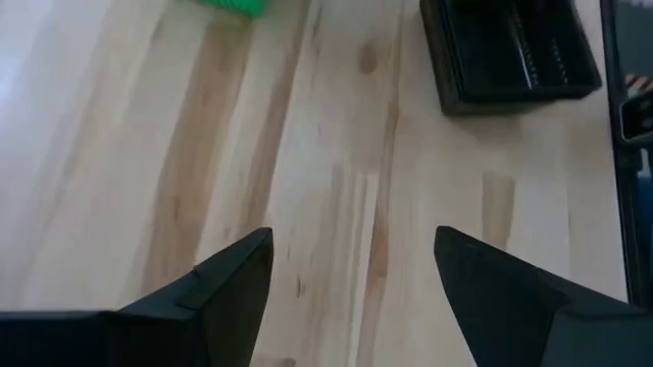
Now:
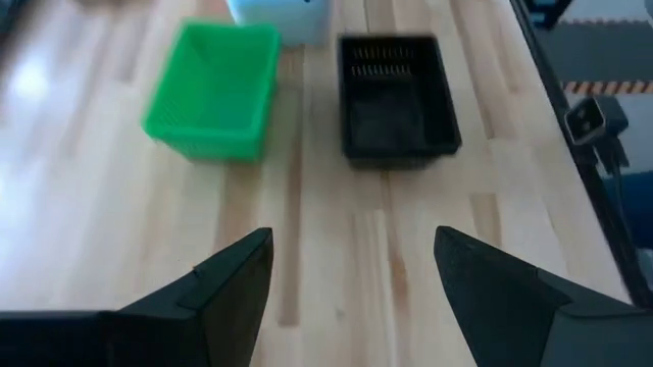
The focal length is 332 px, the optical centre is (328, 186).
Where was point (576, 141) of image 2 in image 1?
[629, 138]
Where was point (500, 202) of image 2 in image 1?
[518, 189]
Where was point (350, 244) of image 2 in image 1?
[330, 203]
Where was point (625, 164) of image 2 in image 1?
out of view
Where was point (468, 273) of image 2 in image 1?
on the gripper
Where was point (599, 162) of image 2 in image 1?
[644, 169]
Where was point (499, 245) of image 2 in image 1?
[504, 239]
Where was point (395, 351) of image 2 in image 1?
[356, 337]
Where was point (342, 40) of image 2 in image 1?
out of view
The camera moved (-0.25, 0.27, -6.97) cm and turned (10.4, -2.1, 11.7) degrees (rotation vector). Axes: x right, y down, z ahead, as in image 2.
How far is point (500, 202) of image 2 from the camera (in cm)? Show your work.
Match in image 1: (518, 189)
Lens distortion: small
Without the rotation = (518, 189) rotated by (-10.4, 2.1, -11.7) degrees = (539, 209)
Parallax in x = 539 - 500 = 39 px
Pixels from centre = 539 - 328 = 211 px
Depth = (focal length * move right - pixels from centre * move ahead) / parallax = (332 * (-0.25) - 211 * (-6.97)) / 39 = (-83 - (-1470.67)) / 39 = 1387.67 / 39 = 35.6 cm
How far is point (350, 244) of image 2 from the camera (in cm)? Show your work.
Match in image 1: (330, 203)
Lens distortion: small
Without the rotation = (330, 203) rotated by (-10.4, 2.1, -11.7) degrees = (352, 262)
Parallax in y = 262 - 244 = 18 px
Pixels from centre = 262 - 186 = 76 px
Depth = (focal length * move down - pixels from centre * move ahead) / parallax = (332 * 0.27 - 76 * (-6.97)) / 18 = (89.64 - (-529.72)) / 18 = 619.36 / 18 = 34.4 cm
